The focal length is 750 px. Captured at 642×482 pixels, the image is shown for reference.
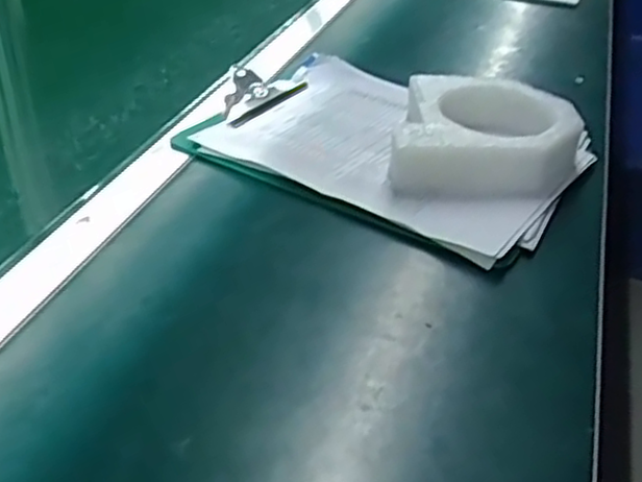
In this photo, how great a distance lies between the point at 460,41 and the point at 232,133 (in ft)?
1.45

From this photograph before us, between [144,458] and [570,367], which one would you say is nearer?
[144,458]

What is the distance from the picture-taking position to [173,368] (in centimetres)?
45.4

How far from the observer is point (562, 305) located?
51.7 cm

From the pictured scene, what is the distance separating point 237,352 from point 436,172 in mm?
222

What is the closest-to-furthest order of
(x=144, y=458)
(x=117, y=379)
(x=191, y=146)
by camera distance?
(x=144, y=458), (x=117, y=379), (x=191, y=146)

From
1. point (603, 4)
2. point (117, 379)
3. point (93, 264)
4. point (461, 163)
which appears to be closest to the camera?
point (117, 379)

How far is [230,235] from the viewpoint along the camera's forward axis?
0.55 m

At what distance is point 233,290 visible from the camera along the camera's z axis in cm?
50.8

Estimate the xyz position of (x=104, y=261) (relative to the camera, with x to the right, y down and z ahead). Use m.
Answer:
(-0.152, 0.014, 0.528)

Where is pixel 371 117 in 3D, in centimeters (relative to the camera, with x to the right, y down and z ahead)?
(4.9, -12.0, 73.0)

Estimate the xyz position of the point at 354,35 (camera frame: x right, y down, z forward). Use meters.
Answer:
(0.046, -0.275, 1.006)

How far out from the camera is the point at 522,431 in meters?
0.42

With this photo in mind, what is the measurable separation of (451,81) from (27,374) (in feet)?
1.53

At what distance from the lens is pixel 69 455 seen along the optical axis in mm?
398

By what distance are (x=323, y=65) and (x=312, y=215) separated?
0.27 metres

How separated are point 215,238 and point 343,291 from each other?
0.348 ft

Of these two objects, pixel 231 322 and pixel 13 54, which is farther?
pixel 13 54

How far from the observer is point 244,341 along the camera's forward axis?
47.3 cm

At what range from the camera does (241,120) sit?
69.6 centimetres

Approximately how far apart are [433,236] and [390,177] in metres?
0.09

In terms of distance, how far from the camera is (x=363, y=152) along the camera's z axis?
66.3 cm

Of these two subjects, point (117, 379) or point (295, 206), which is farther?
point (295, 206)
